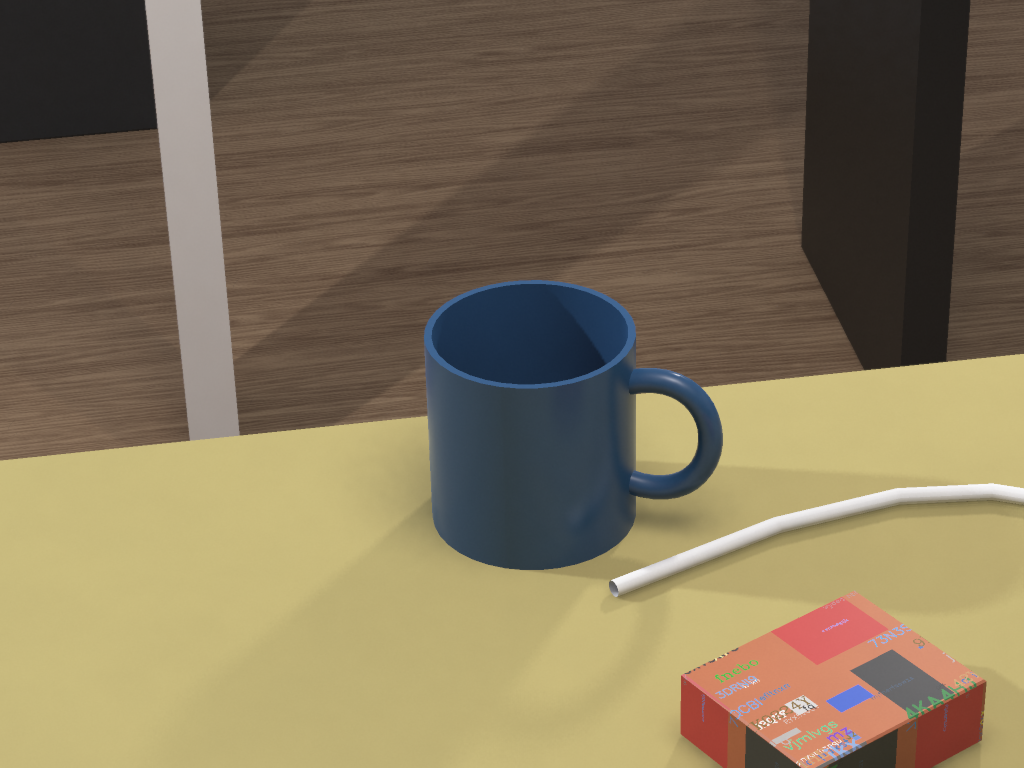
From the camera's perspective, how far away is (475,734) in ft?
3.356

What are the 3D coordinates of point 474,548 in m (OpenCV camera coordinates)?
(-0.015, 0.066, 1.114)

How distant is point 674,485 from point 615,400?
0.050 m

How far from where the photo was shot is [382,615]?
3.565ft

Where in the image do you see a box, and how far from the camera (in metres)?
(834, 696), 0.991 metres

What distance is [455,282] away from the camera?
281.1 centimetres

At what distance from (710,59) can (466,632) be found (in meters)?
2.232

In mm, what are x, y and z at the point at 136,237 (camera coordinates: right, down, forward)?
(-393, -153, 2908)

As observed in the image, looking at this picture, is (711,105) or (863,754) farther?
(711,105)

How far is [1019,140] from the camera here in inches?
119.99

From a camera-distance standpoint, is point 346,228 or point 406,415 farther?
point 346,228

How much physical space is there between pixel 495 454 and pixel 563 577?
0.060m

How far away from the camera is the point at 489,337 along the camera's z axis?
1.143 metres

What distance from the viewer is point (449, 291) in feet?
9.172

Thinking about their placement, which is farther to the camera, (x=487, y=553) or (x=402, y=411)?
(x=402, y=411)

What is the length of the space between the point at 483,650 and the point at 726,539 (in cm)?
11.5

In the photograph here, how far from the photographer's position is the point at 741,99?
10.338ft

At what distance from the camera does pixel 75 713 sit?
40.91 inches
